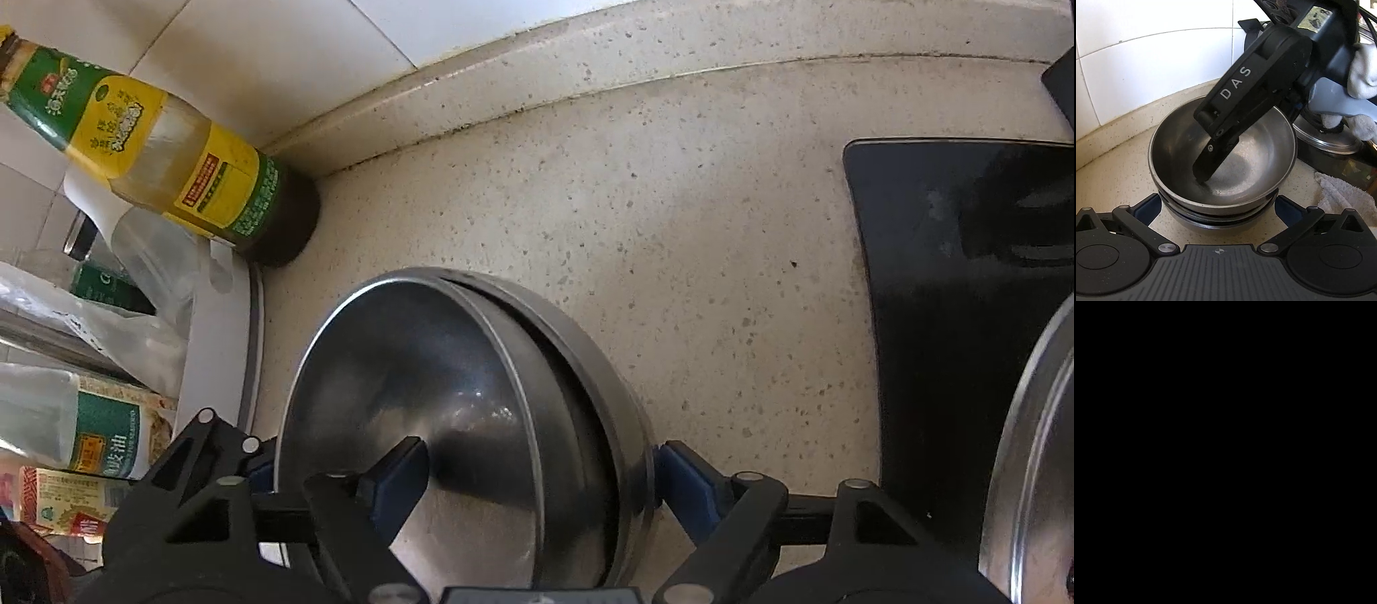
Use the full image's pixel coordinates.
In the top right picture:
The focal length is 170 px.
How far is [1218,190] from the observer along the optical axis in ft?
0.484

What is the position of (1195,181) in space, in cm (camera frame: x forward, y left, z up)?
(14.7, 2.7, -2.7)

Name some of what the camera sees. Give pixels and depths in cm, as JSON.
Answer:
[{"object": "steel lid", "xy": [1328, 141], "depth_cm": 26.1}, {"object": "white cloth", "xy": [1342, 194], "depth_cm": 17.8}, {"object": "speckled counter", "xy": [1115, 181], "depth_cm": 20.7}]

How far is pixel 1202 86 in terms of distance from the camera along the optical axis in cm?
35.7

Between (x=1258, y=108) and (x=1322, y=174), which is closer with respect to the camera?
(x=1258, y=108)

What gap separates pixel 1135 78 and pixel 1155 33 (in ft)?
0.288

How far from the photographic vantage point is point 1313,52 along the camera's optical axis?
0.094m

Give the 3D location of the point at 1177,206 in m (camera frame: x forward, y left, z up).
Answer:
(0.105, 0.032, -0.036)

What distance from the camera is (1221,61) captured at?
373mm

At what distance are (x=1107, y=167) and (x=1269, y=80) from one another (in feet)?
0.844

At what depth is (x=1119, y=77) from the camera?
0.748ft

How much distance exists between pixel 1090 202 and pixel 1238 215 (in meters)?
0.204

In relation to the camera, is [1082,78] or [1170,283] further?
[1082,78]

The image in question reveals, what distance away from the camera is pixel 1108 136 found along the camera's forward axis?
245 mm

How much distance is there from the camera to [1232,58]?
395 millimetres

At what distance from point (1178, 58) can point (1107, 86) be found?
14.3 cm

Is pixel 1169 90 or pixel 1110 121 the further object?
pixel 1169 90

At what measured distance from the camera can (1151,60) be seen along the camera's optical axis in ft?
0.836
